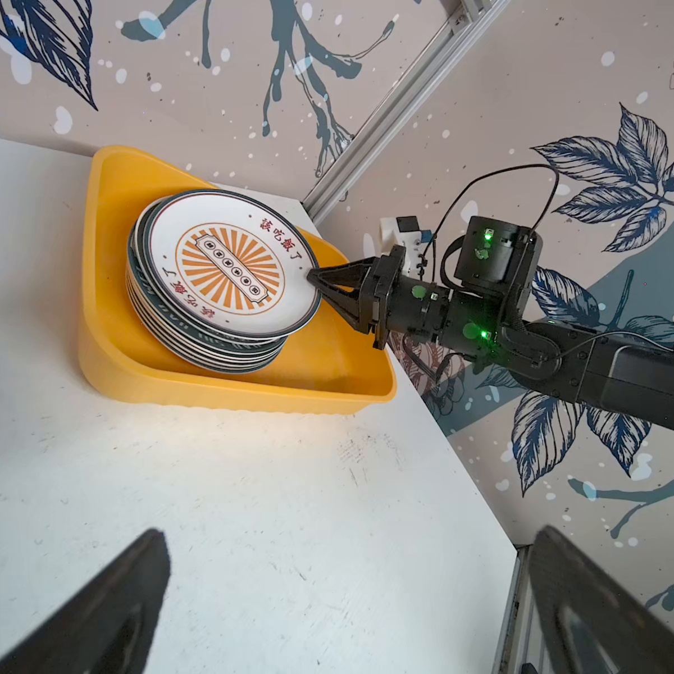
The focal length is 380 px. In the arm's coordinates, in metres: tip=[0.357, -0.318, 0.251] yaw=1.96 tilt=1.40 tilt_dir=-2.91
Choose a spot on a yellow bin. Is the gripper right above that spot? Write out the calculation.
Yellow bin: at (329, 375)
Where the gripper would land: below the picture
Offset right in the picture ≈ 0.168 m
Offset up in the picture ≈ 0.318 m
Picture right, in the arm's axes = (cos(yaw), sin(yaw)) = (cos(1.96), sin(1.96)) = (-0.379, 0.925)
Picture up, in the arm's axes = (-sin(yaw), cos(yaw)) = (-0.925, -0.379)
Move = offset right × picture right + offset up × picture up = 0.168 × (-0.379, 0.925) + 0.318 × (-0.925, -0.379) = (-0.358, 0.035) m
New position = tip + move = (0.357, -0.318) + (-0.358, 0.035) = (-0.001, -0.283) m
Distance to move = √((-0.358)² + 0.035²) = 0.360 m
Lined up (within 0.02 m)? 0.360 ≥ 0.02, so no
